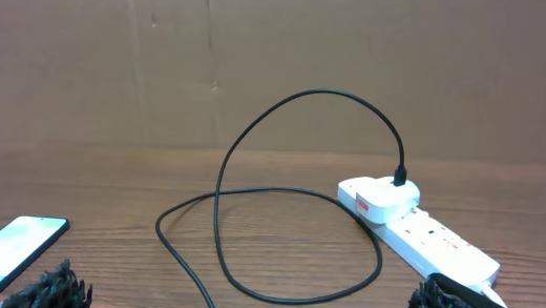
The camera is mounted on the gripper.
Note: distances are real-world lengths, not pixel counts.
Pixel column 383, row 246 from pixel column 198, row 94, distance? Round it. 41cm
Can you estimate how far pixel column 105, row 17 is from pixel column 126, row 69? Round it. 9cm
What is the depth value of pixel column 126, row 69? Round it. 62cm
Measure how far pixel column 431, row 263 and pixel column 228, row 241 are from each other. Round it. 22cm
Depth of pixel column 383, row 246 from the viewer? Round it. 39cm
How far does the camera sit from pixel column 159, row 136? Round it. 66cm
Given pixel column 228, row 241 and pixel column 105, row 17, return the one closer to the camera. Pixel column 228, row 241
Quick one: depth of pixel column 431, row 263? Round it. 33cm
